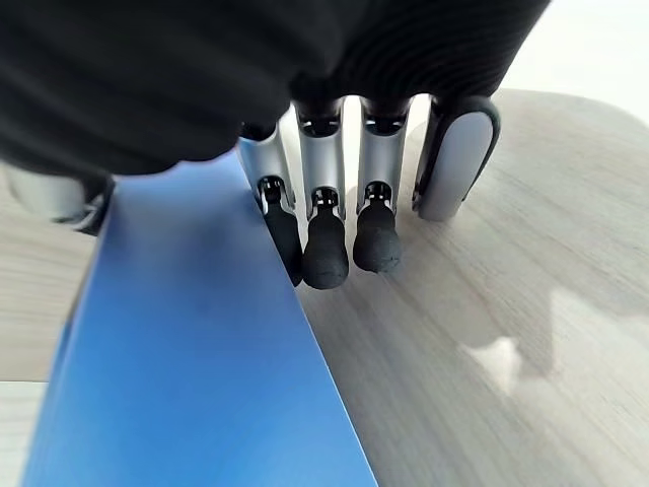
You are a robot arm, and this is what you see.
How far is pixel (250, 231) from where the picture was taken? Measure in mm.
Estimated at 105 mm.

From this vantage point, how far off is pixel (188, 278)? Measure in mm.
That's 81 mm.

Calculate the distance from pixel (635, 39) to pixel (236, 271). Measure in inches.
roughly 7.0 in

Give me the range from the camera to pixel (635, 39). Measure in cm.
Roughly 12.2 cm from the viewpoint.

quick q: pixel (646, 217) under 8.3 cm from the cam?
Nope.

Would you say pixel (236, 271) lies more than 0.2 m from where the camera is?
Nope.

